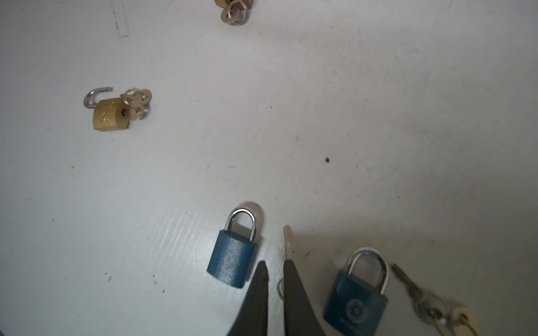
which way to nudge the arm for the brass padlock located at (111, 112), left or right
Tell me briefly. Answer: Should be left.
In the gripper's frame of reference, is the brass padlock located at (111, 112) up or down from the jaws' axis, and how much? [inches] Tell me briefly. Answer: It's 2.1 inches up in the gripper's frame.
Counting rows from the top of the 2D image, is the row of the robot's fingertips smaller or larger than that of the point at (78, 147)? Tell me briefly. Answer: The row number is larger for the robot's fingertips.
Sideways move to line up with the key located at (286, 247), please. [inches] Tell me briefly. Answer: I'd say 0.3 inches to the right.
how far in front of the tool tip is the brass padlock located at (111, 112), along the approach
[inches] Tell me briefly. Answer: About 3.6 inches along the axis.
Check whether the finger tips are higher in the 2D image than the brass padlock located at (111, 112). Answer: No.
